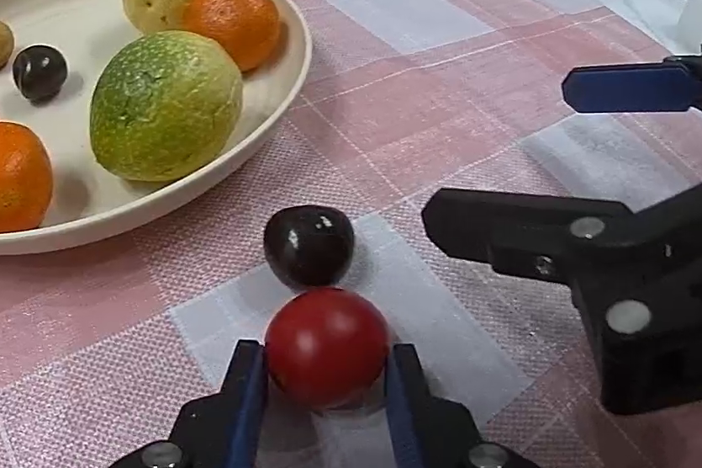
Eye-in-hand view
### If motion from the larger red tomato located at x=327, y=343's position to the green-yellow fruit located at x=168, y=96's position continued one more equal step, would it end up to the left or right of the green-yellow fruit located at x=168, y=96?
Left

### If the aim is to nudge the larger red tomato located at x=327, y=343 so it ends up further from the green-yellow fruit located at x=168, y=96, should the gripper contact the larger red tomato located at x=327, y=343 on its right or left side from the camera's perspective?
Left

